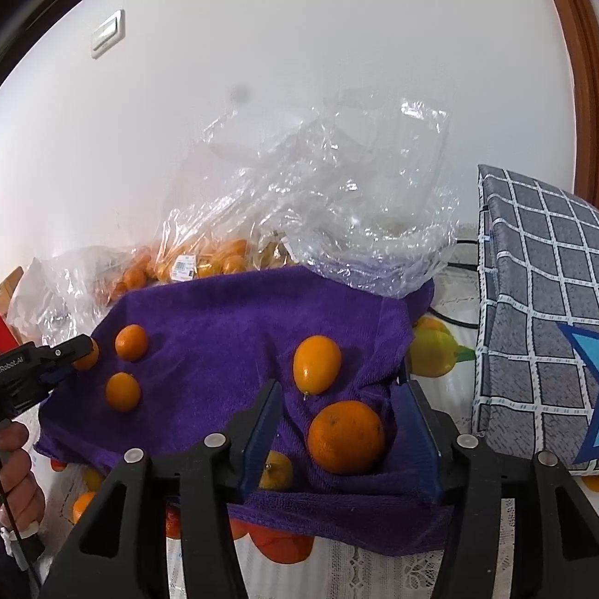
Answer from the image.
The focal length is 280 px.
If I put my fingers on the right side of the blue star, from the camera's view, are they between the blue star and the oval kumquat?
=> no
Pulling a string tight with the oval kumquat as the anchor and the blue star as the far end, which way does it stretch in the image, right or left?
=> right
